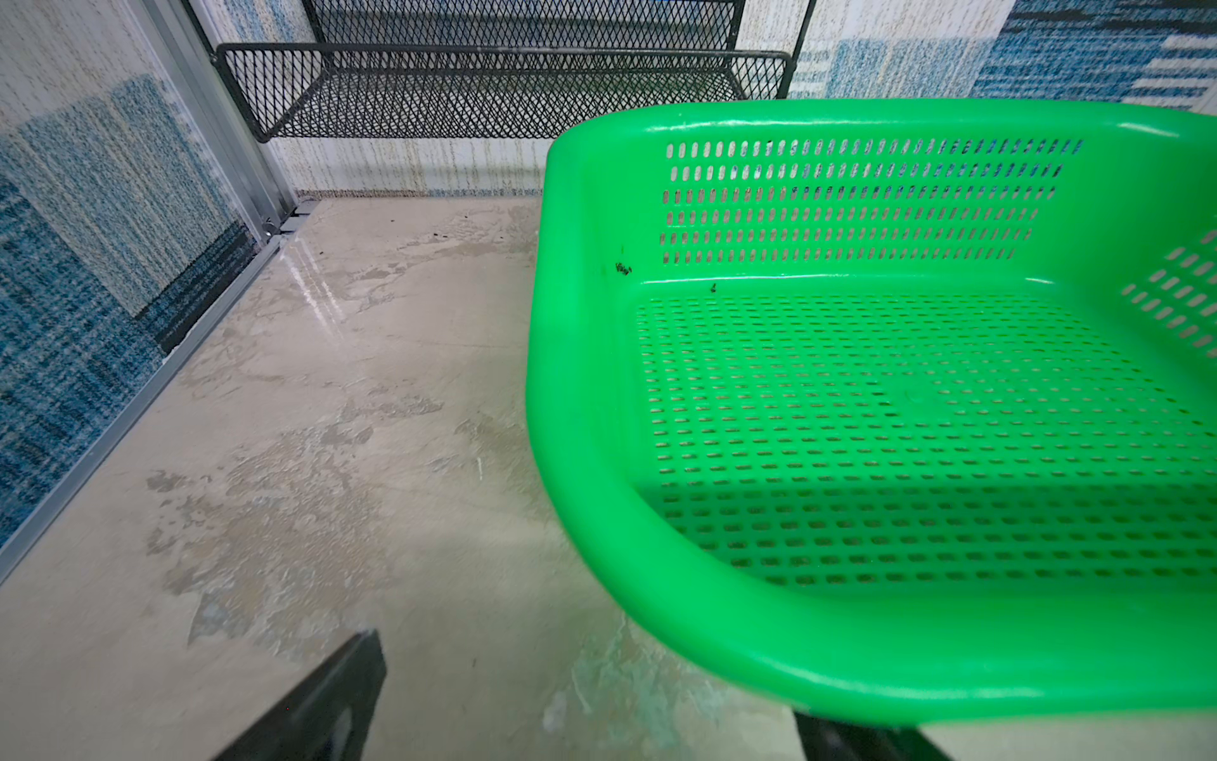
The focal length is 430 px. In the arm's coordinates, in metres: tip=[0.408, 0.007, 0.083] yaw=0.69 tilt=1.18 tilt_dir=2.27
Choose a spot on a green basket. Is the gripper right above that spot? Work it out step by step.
Green basket: at (872, 347)
Going straight down, the gripper lands at: (584, 669)
Error right in the image: about 0.171 m
Error up in the image: about 0.147 m
Image right, in the arm's axes = (cos(yaw), sin(yaw)) = (cos(0.69), sin(0.69)) = (0.771, 0.637)
Image up, in the arm's axes = (-sin(yaw), cos(yaw)) = (-0.637, 0.771)
Move = error right * image right + error up * image up = 0.171 * (0.771, 0.637) + 0.147 * (-0.637, 0.771) = (0.038, 0.222) m
Target = tip + move = (0.408, 0.007) + (0.038, 0.222) = (0.446, 0.229) m
Distance to move = sqrt(0.038^2 + 0.222^2) = 0.225 m
Lined up (within 0.02 m)? 0.225 >= 0.02, so no
